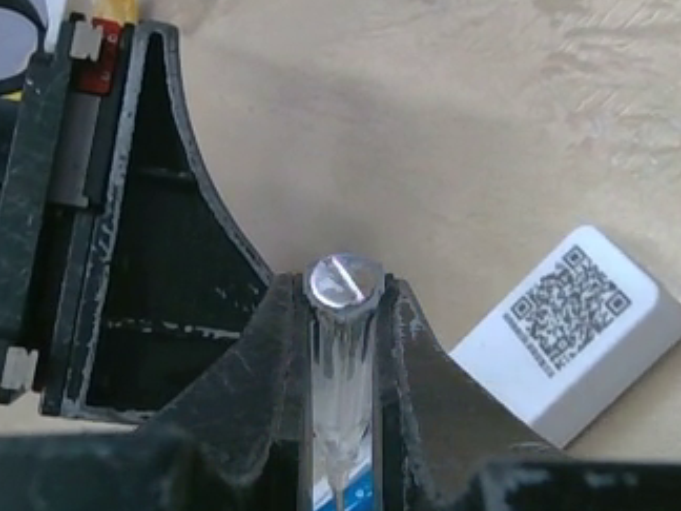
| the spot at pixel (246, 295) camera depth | 21.4 centimeters. |
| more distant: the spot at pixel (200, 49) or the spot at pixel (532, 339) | The spot at pixel (200, 49). |
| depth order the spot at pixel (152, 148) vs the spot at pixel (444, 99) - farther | The spot at pixel (444, 99). |
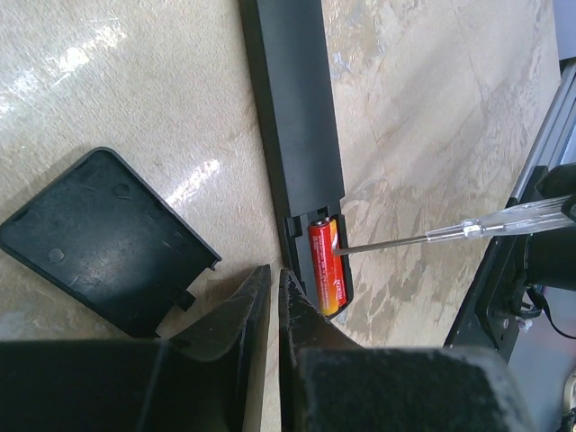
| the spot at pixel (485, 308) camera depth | 30.0 centimeters. |
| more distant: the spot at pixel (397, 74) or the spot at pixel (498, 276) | The spot at pixel (498, 276). |
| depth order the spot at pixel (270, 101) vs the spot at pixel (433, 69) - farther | The spot at pixel (433, 69). |
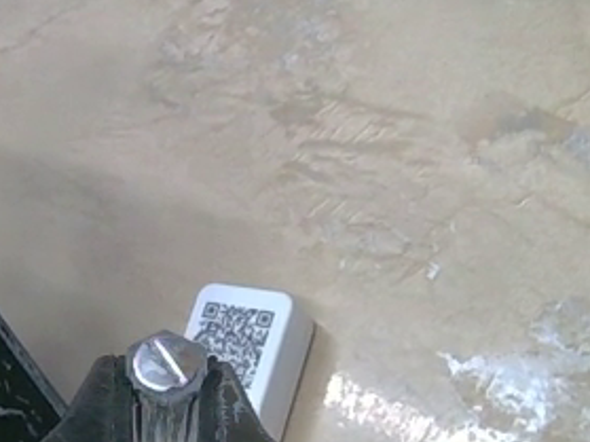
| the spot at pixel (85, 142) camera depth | 35.8 centimeters. |
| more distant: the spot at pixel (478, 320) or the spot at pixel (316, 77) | The spot at pixel (316, 77). |
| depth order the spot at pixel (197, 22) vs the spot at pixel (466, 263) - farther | The spot at pixel (197, 22). |
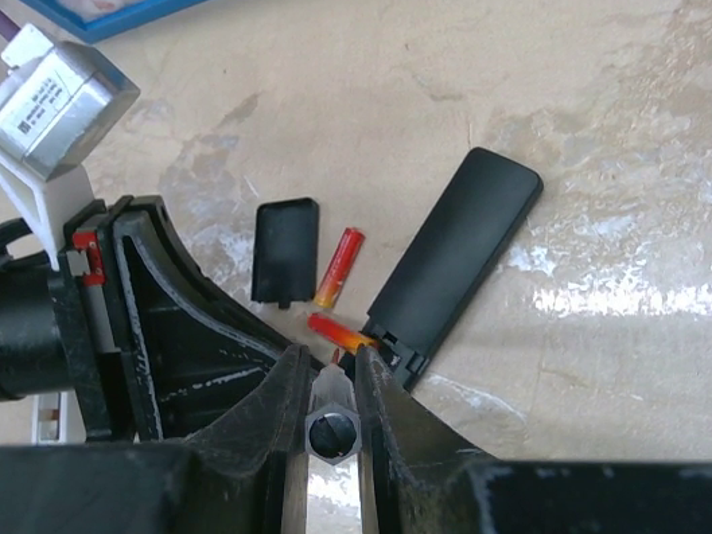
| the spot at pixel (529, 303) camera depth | 23.4 centimeters. |
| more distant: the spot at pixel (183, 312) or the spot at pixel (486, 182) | The spot at pixel (486, 182). |
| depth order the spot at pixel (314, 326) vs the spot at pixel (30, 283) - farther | The spot at pixel (314, 326). |
